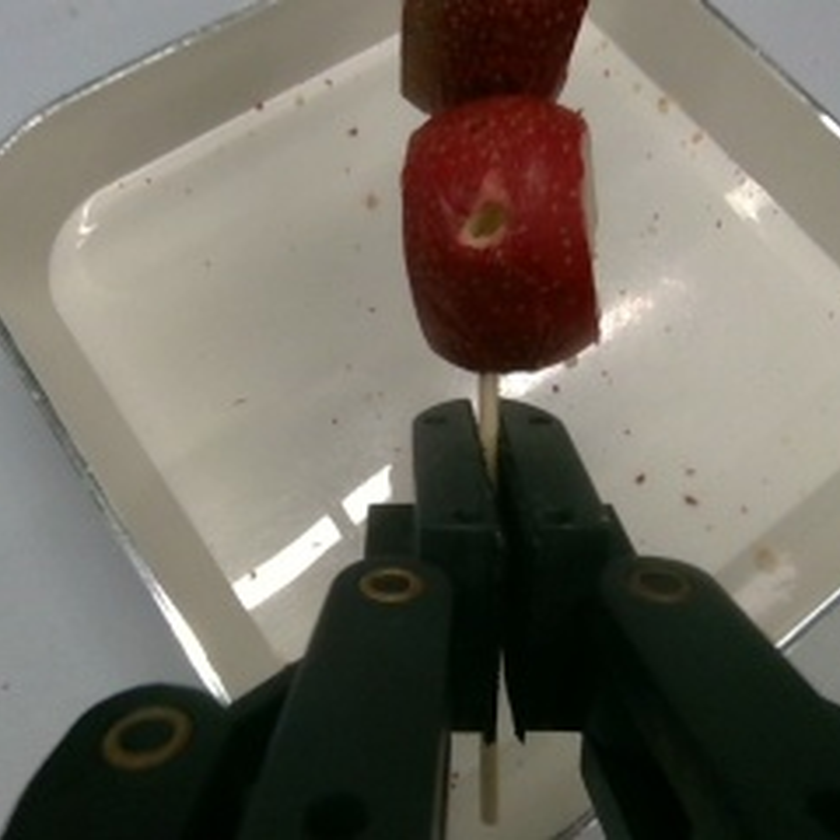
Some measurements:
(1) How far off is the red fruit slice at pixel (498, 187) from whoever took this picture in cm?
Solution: 7.6cm.
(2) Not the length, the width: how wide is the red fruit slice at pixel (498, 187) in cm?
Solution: Looks like 2.0cm.
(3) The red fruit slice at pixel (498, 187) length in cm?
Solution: Looks like 2.9cm.
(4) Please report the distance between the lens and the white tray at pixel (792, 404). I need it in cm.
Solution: It's about 14.3cm away.
